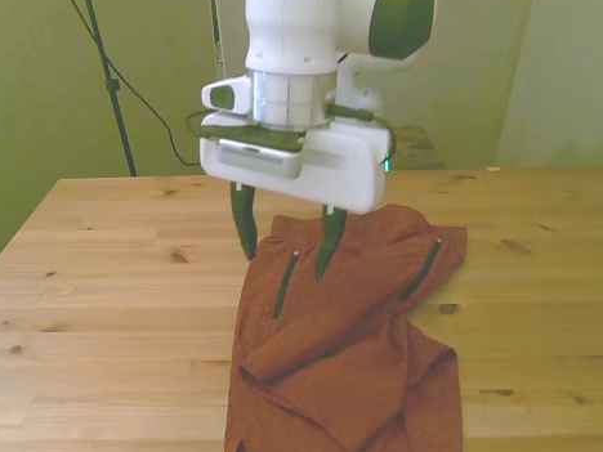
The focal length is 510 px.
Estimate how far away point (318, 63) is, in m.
0.454
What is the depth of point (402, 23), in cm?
48.6
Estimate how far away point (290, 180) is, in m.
0.520
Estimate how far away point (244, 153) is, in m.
0.533
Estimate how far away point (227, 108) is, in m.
0.504
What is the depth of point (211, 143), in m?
0.545
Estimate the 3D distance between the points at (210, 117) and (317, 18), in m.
0.154
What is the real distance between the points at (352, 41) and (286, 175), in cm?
15.3
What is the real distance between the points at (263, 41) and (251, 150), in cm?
11.6
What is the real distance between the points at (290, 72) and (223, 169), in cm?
14.7
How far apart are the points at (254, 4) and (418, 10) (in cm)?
16.0
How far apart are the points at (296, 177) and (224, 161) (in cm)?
8.6
